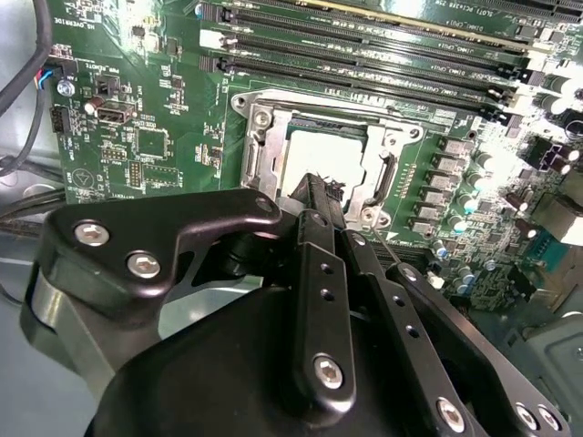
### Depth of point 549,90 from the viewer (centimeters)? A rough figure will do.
18 cm

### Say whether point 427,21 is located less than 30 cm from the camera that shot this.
yes

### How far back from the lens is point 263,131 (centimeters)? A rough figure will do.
19 cm

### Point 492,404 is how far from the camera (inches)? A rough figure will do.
3 in

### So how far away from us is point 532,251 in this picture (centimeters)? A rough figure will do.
23 cm

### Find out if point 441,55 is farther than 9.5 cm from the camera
yes

